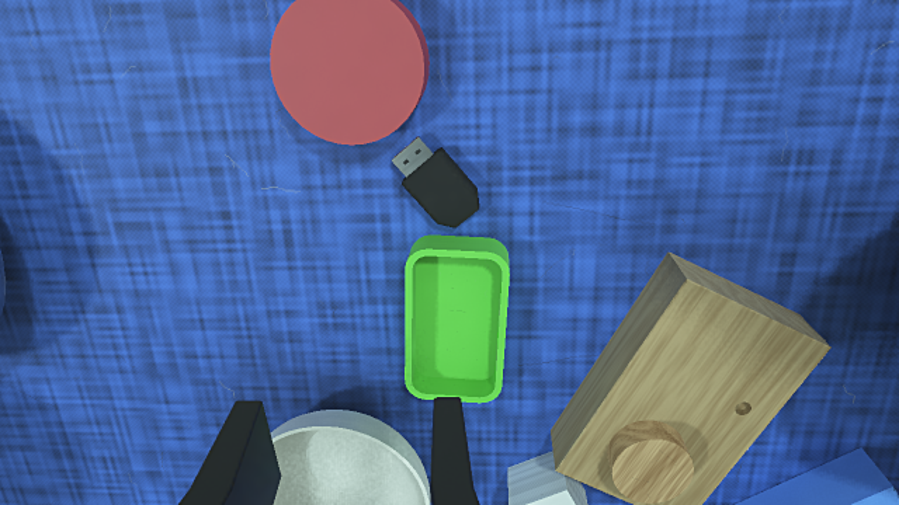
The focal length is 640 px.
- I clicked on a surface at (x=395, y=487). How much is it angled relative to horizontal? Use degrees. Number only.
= 35
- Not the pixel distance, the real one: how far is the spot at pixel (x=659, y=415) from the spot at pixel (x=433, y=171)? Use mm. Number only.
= 131
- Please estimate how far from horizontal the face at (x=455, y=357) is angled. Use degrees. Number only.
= 0
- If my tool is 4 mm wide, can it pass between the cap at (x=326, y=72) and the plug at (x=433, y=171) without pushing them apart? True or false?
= True.
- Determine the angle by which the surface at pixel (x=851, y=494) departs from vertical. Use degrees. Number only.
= 0
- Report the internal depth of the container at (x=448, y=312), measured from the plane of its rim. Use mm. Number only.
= 13
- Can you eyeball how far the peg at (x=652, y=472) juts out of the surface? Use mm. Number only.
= 12
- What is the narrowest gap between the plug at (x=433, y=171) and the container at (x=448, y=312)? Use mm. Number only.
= 6
